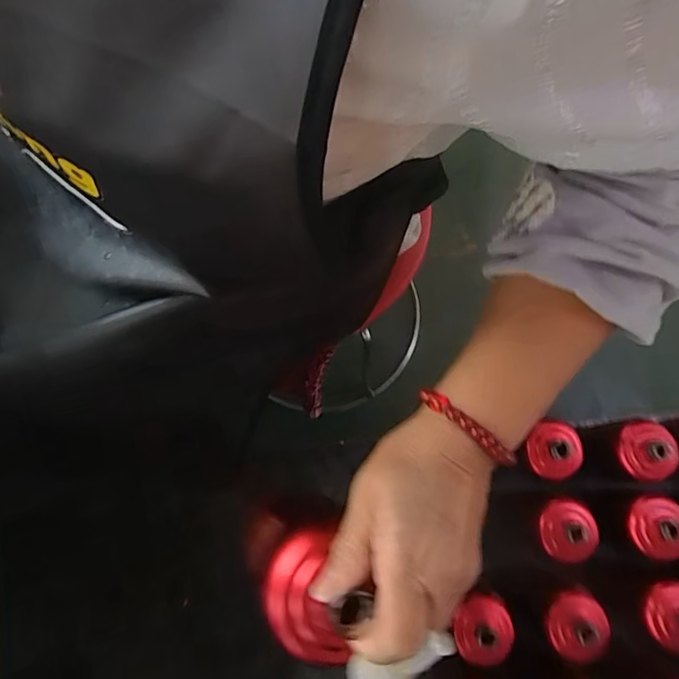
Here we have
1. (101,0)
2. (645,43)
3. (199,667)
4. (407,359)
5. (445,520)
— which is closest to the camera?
(101,0)

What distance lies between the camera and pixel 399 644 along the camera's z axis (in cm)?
23.4

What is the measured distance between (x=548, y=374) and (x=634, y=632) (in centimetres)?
65.7

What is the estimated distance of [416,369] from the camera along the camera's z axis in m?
0.95

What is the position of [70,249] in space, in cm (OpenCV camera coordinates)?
(-18.8, -6.3, 35.4)

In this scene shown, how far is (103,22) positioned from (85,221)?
0.23 m

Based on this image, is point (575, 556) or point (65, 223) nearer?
point (65, 223)

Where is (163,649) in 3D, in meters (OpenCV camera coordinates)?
(-0.266, 0.468, 0.766)

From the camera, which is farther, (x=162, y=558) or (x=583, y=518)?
(x=162, y=558)

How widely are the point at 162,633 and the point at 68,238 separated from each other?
0.67m

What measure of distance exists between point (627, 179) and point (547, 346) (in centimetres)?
9.3

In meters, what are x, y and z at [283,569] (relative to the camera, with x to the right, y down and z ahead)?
(-0.032, 0.129, 0.285)

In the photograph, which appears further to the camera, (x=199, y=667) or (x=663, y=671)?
(x=199, y=667)

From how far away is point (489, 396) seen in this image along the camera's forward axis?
0.887 feet

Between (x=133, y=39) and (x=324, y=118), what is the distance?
0.06m

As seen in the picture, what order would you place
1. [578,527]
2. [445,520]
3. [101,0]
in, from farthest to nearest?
1. [578,527]
2. [445,520]
3. [101,0]

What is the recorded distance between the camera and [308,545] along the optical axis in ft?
0.95

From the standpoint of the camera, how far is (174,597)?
790mm

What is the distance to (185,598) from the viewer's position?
0.79m

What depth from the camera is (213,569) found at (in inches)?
31.80

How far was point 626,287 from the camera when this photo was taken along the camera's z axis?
0.859 feet

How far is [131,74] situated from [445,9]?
0.09 m

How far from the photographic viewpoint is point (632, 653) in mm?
699
